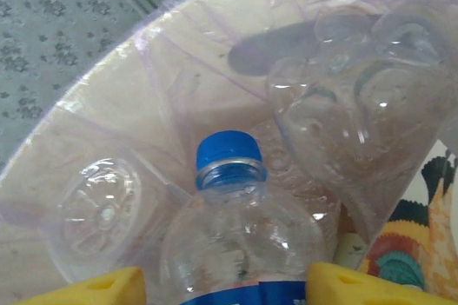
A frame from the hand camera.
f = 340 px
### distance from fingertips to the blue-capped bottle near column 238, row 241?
The fingertips are 0.5 in from the blue-capped bottle near column 238, row 241.

